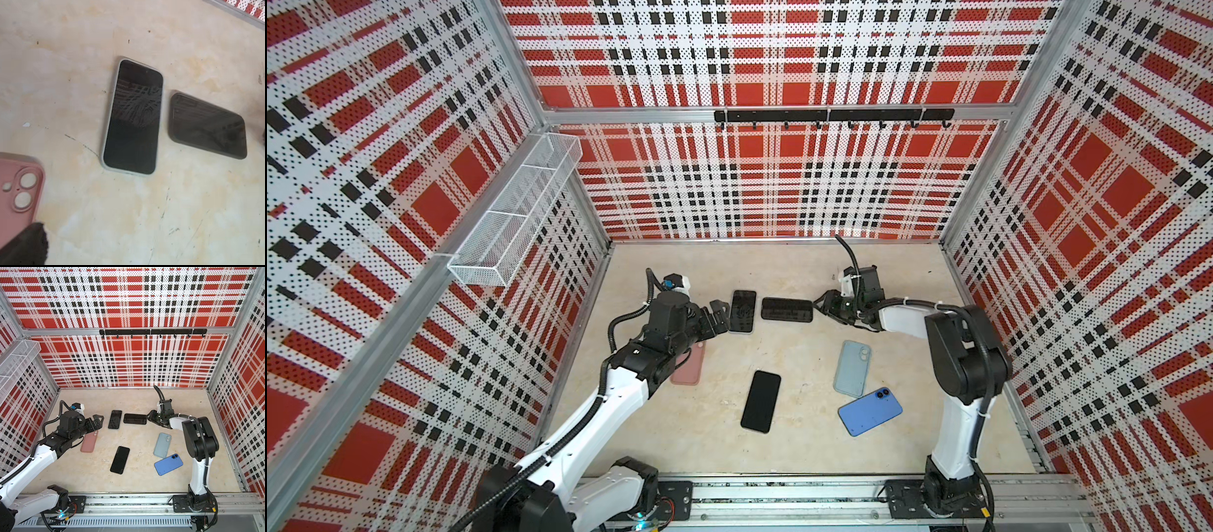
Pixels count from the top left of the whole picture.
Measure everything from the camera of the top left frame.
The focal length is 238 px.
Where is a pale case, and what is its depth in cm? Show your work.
Location: (134, 115)
Edge pixels: (126, 171), (142, 64)
Apparent span = sqrt((142 - 126)^2 + (171 - 64)^2) = 108 px
Real span ≈ 14.6 cm
Depth = focal length * real span / apparent span = 238 * 14.6 / 108 = 32.2 cm
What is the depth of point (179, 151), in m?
0.345
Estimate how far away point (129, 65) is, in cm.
34.3
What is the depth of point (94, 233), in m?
0.256
